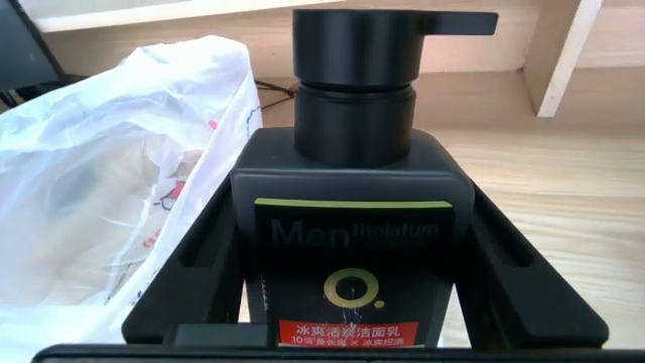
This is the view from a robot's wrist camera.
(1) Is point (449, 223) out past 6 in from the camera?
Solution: nope
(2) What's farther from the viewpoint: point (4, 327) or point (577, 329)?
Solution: point (4, 327)
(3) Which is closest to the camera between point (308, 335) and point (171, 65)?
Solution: point (308, 335)
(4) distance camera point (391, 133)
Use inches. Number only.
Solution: 3.2
